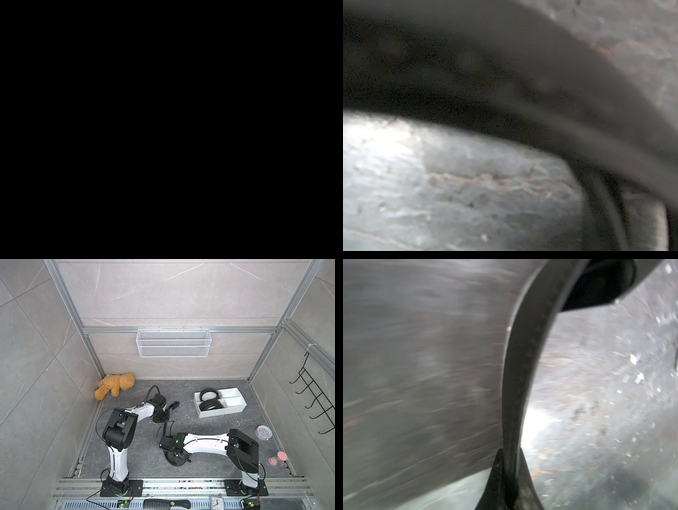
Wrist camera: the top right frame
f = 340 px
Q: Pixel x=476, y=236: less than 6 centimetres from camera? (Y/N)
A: N
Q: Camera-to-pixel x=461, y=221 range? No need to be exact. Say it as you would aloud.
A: Eight centimetres
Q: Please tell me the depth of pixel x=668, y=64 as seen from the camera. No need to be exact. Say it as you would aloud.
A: Seven centimetres
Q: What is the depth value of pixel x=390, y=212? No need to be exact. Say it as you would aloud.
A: Eight centimetres
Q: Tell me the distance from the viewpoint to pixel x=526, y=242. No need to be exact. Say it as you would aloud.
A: Eight centimetres
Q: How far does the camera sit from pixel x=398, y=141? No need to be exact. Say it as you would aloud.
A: Seven centimetres
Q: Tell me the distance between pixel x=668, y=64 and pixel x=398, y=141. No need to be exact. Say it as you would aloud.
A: Six centimetres
